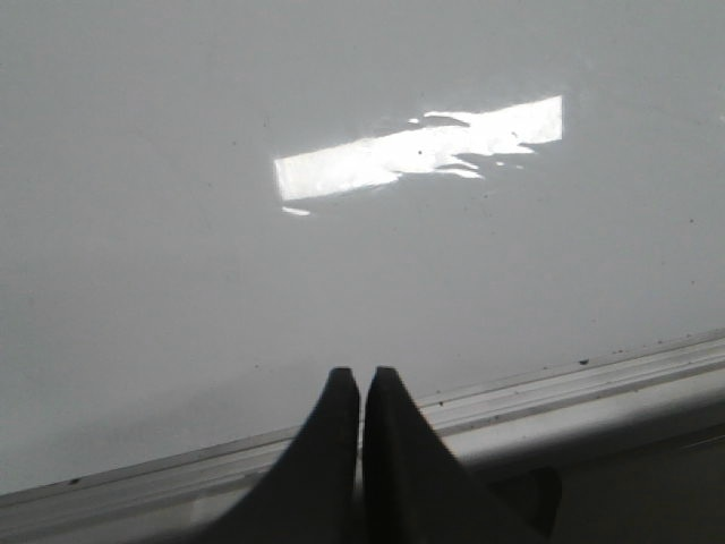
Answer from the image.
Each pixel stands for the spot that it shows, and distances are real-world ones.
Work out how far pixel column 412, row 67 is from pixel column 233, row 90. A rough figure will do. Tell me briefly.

Around 57 millimeters.

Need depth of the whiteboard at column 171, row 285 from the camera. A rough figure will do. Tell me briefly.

Approximately 158 millimeters.

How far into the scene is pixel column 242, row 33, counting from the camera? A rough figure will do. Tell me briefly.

171 millimeters or so.

